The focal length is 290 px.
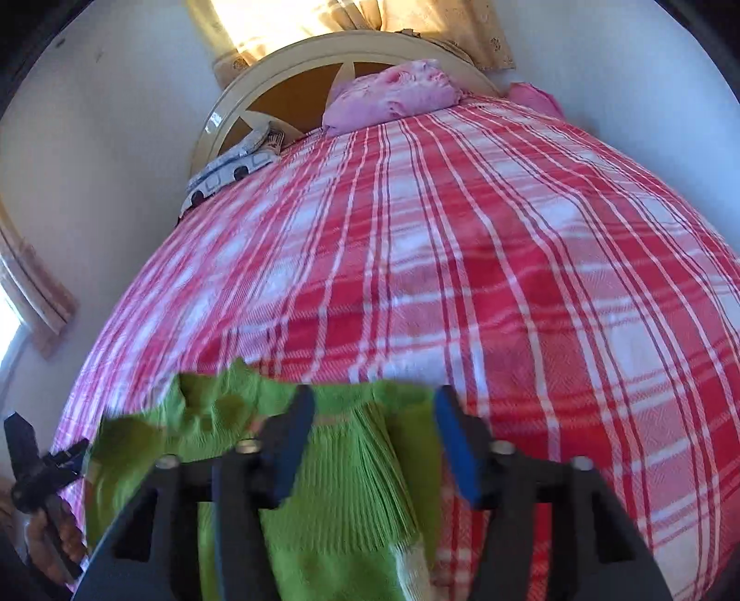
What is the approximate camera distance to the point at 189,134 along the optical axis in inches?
43.52

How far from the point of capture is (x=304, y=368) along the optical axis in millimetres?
213

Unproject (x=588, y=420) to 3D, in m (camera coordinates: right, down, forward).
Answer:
(0.119, 0.057, 0.114)

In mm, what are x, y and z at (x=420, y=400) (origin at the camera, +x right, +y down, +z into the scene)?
(28, 48, 157)

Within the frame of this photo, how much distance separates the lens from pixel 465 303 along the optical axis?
0.649 ft

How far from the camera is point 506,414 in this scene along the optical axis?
0.445 feet

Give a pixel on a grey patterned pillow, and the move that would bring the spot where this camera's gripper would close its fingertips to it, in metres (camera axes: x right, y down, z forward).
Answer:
[231,170], offset (-0.625, -0.687, 0.891)

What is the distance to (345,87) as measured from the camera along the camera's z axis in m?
0.935

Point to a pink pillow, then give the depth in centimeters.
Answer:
(397, 92), 73.0 centimeters

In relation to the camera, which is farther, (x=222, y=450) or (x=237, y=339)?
(x=237, y=339)

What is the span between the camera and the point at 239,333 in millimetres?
276

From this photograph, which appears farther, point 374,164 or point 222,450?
point 374,164

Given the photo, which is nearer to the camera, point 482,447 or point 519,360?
point 482,447

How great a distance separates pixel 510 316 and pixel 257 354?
0.213m

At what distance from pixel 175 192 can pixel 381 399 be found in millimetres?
1935

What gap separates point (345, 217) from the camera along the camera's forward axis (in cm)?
36.5

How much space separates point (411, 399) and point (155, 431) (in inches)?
10.48

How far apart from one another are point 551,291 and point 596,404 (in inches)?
3.48

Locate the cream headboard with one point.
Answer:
(278, 59)

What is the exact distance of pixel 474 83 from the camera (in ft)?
2.918
